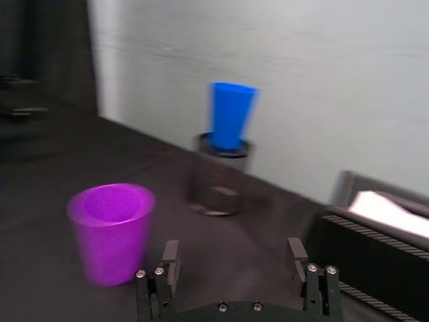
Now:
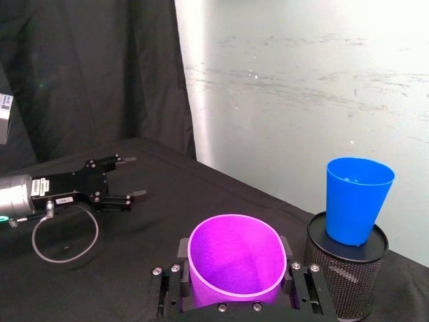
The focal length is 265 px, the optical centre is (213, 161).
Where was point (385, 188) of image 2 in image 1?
[249, 96]
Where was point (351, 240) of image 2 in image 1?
[227, 143]
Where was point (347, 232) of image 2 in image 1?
[224, 136]
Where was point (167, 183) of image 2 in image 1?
[67, 127]
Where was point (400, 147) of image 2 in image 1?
[278, 118]
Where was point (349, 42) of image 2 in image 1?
[246, 26]
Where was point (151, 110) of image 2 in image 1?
[52, 65]
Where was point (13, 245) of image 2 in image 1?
out of view
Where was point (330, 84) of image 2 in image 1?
[230, 61]
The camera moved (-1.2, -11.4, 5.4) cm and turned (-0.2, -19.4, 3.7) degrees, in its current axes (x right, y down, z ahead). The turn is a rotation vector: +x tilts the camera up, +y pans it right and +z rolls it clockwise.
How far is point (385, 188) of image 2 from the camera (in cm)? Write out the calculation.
Match in image 1: (249, 96)
Lens distortion: small
Without the rotation = (249, 96) rotated by (0.2, 19.4, -3.7) degrees = (344, 82)
Disparity in y = 82 − 188 = -106 px
Pixels from centre = 82 − 161 = -79 px
Depth = (focal length × move down − pixels from centre × move ahead) ÷ disparity = (265 × (-11.4) − (-79) × 5.4) ÷ (-106) = (-3021 − (-426.6)) ÷ (-106) = -2594.4 ÷ (-106) = 24.5 cm
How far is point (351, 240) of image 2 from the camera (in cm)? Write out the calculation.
Match in image 1: (227, 143)
Lens distortion: small
Without the rotation = (227, 143) rotated by (0.2, 19.4, -3.7) degrees = (321, 137)
Disparity in y = 137 − 240 = -103 px
Pixels from centre = 137 − 161 = -24 px
Depth = (focal length × move down − pixels from centre × move ahead) ÷ disparity = (265 × (-11.4) − (-24) × 5.4) ÷ (-103) = (-3021 − (-129.6)) ÷ (-103) = -2891.4 ÷ (-103) = 28.1 cm
